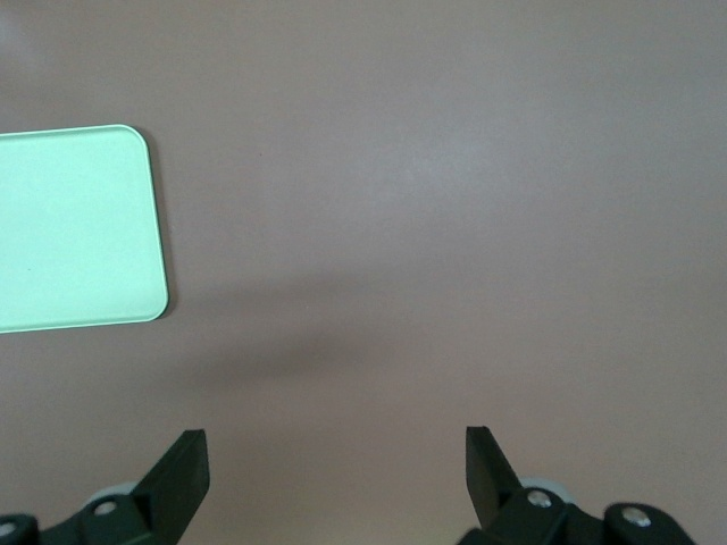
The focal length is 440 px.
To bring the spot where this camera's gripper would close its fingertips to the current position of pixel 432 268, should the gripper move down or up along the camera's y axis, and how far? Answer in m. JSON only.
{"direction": "up", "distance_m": 0.068}

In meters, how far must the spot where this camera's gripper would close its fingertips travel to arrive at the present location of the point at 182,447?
0.055

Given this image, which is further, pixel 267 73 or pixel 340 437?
pixel 340 437

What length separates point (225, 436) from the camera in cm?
63.8

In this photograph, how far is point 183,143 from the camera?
58.5 cm

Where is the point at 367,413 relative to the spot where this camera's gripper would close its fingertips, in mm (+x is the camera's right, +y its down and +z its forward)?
(12, 142, 470)

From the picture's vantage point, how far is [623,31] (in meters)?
0.566

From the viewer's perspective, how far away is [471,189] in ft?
1.944

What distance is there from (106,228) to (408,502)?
584 mm

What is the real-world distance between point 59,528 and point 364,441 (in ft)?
1.865

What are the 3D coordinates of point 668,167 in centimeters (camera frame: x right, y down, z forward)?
(40.8, -14.5, 58.8)

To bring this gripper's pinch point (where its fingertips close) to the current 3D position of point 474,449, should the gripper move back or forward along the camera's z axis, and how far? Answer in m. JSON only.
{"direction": "back", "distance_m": 0.027}

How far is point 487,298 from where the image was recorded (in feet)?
2.007

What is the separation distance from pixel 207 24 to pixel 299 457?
0.608m

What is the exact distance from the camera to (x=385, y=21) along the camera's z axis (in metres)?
0.565

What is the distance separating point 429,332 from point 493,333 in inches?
3.53

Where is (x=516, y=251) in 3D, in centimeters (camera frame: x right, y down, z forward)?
(20.6, -3.1, 60.3)

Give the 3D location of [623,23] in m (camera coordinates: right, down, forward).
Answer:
(0.333, -0.326, 0.565)

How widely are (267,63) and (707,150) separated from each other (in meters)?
0.598

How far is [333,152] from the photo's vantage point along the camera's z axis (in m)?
0.587

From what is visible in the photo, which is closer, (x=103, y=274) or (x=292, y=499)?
(x=103, y=274)

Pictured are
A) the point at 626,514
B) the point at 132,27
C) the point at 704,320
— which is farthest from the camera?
the point at 704,320

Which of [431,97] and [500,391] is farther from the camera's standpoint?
[500,391]

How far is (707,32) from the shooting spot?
22.28 inches

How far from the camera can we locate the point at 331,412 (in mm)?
634

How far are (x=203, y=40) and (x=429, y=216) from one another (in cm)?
37.5

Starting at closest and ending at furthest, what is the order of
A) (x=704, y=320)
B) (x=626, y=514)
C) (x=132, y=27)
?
1. (x=626, y=514)
2. (x=132, y=27)
3. (x=704, y=320)
